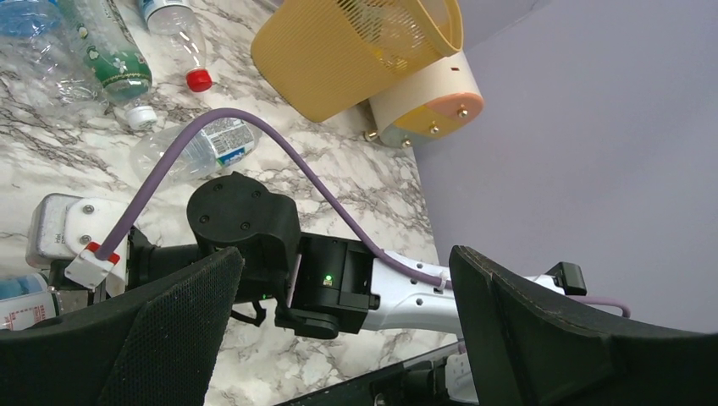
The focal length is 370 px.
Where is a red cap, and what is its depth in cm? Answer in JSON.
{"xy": [198, 76], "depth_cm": 49.3}
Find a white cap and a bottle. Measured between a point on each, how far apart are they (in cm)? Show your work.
White cap: pixel (140, 116), depth ~ 41.1 cm
Bottle: pixel (103, 42), depth ~ 39.0 cm
Gap across the image ~ 7.9 cm
Depth gap = 41.1 - 39.0 = 2.1 cm
Distance = sqrt(gap across the image**2 + depth gap**2) = sqrt(7.9**2 + 2.1**2) = 8.2 cm
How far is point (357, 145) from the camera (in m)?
0.826
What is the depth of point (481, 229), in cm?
93.3
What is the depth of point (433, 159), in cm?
104.6
